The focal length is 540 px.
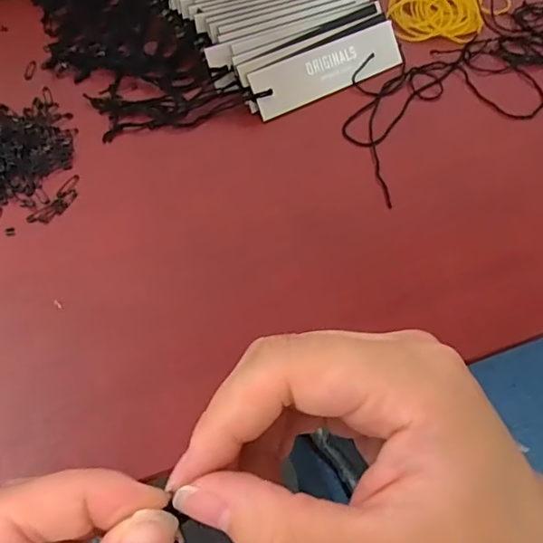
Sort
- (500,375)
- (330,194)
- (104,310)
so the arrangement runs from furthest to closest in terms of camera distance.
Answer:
(500,375), (330,194), (104,310)

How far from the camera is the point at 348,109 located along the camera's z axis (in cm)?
37.3

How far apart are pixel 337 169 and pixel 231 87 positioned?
0.09 m

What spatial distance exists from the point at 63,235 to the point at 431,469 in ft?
0.80

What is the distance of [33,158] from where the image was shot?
32.8 cm

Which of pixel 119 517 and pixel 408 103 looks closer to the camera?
pixel 119 517

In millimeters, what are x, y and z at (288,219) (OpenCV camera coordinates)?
(10, -31, 322)

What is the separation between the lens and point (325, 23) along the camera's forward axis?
0.39m

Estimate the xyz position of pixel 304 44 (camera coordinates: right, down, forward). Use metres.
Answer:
(0.023, -0.159, 0.376)

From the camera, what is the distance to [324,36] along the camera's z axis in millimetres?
382

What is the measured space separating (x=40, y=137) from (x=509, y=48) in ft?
1.18

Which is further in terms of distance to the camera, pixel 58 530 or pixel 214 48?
pixel 214 48

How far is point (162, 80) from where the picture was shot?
0.37m

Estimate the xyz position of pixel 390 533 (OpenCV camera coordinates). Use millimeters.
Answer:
(28, 63, 128)

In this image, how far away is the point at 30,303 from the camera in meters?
0.28

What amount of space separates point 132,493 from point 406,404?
7.4 cm

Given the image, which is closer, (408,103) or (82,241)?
(82,241)

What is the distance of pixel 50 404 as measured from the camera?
25.2cm

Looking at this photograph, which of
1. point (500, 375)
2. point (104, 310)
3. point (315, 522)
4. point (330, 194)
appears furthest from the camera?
point (500, 375)

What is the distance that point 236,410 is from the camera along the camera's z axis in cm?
13.5

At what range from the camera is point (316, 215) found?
0.33m

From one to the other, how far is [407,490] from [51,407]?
0.18 metres

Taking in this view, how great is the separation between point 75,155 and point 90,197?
3.5 cm
